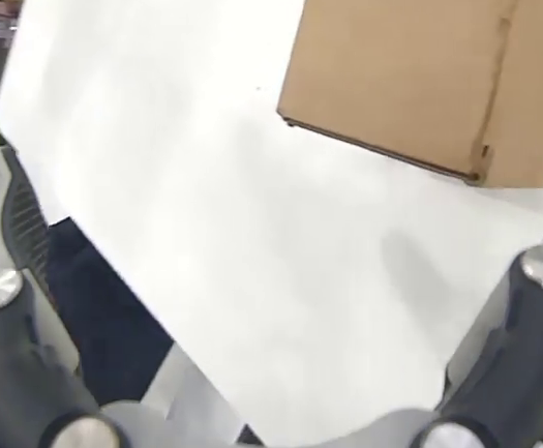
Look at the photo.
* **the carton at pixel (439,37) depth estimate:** 14 centimetres
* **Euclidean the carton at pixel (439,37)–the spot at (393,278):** 14 centimetres
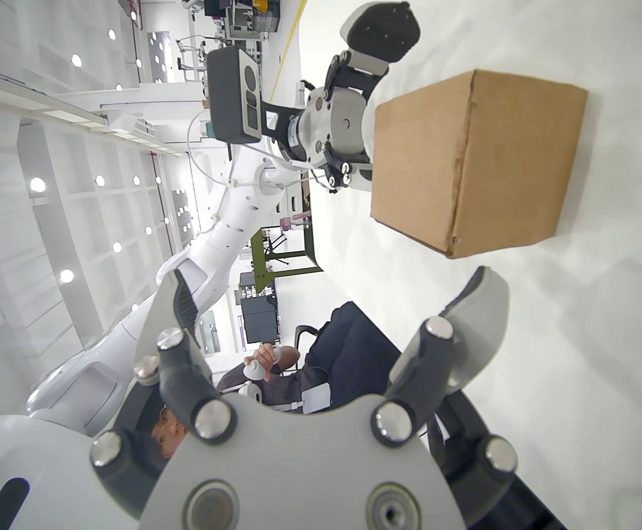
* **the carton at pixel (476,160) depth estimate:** 10 centimetres
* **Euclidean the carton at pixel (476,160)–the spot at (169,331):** 14 centimetres
